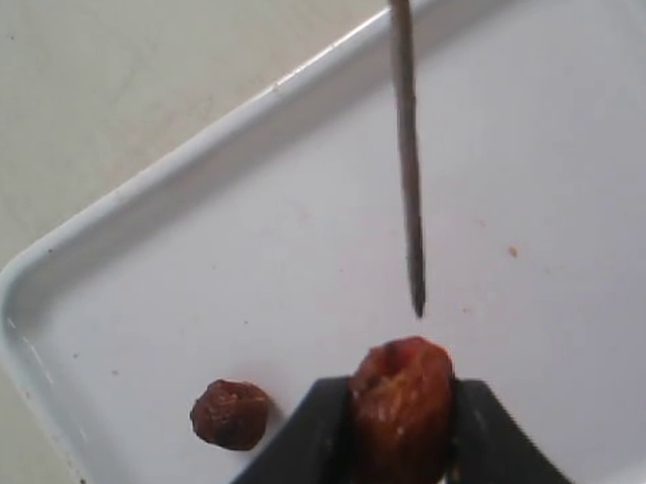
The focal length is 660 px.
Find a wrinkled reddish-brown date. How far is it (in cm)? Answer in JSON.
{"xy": [403, 382], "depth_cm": 10.8}
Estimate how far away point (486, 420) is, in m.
0.10
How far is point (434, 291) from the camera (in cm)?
23.0
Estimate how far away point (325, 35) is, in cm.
22.7
